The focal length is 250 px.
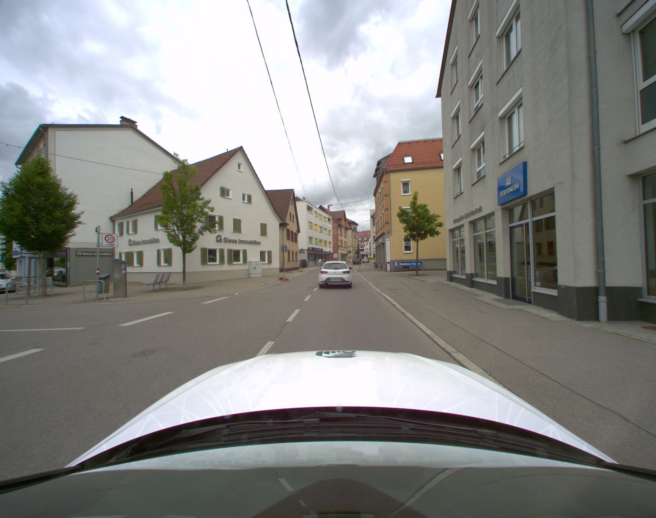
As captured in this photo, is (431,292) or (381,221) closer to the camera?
(431,292)

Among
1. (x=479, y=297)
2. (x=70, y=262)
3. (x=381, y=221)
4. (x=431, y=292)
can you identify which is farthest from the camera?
(x=381, y=221)

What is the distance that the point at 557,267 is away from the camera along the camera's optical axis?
222 inches

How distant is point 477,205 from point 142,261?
2216 cm

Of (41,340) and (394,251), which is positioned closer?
(41,340)

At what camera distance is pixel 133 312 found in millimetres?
7661

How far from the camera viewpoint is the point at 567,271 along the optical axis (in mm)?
5453

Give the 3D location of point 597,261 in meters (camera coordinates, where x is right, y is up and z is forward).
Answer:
(5.53, -0.08, 5.12)

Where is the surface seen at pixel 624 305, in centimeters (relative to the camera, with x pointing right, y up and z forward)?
(609, -100, 513)

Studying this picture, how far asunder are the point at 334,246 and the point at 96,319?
6643cm

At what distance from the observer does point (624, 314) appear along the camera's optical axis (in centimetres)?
513

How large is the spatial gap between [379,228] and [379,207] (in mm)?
2668

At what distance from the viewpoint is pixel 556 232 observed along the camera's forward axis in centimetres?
570

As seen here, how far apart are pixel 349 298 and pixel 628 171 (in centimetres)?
776

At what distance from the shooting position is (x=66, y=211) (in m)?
13.0

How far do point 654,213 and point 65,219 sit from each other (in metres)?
21.9

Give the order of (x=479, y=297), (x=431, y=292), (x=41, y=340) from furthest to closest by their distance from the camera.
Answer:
1. (x=431, y=292)
2. (x=479, y=297)
3. (x=41, y=340)

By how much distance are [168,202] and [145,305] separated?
748cm

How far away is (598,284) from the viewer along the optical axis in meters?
5.12

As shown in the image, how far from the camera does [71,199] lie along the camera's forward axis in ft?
43.7

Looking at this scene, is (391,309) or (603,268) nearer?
(603,268)

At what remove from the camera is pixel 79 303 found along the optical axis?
10.1 m

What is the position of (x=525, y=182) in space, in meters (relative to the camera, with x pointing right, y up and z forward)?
(5.36, 2.06, 6.83)
